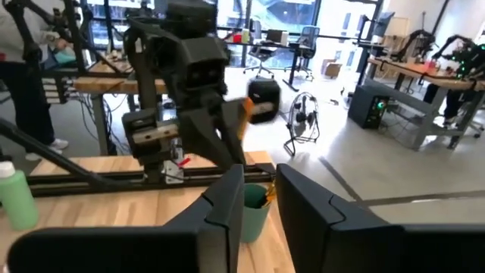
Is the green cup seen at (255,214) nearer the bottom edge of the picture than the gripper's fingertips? yes
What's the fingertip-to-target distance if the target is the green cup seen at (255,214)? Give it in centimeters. 44.3
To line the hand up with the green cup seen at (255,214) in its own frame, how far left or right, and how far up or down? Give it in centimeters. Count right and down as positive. [1.9, 28.9]
